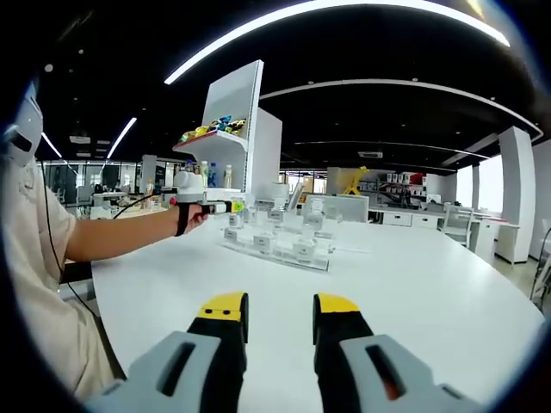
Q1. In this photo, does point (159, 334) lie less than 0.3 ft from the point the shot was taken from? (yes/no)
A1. no

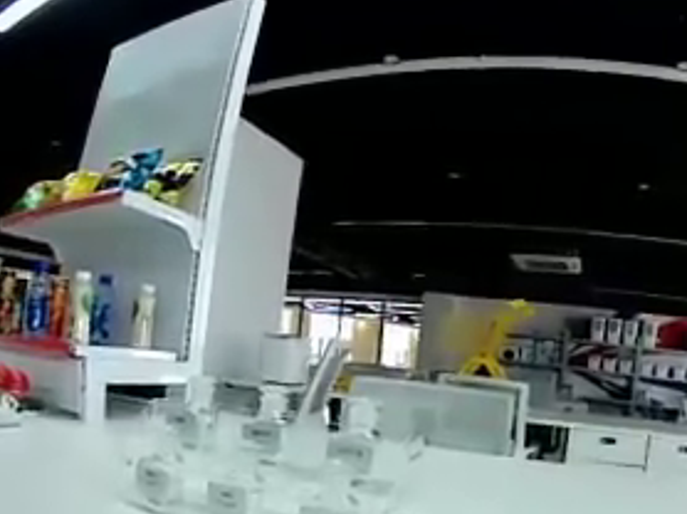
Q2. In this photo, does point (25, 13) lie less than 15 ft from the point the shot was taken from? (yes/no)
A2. yes

